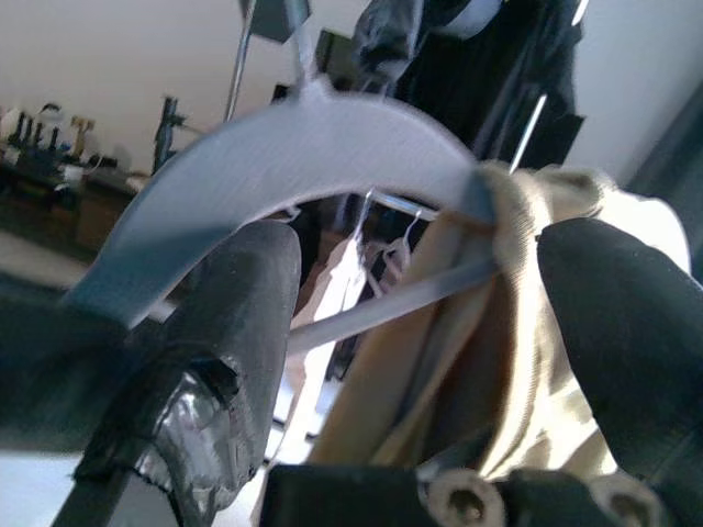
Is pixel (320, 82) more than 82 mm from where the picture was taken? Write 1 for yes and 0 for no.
1

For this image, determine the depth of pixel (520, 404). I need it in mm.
127 mm

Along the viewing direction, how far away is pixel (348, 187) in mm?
136 mm

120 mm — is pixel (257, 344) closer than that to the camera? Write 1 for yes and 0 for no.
1

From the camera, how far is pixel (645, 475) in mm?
64 mm

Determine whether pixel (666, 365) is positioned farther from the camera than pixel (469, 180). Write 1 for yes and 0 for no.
0

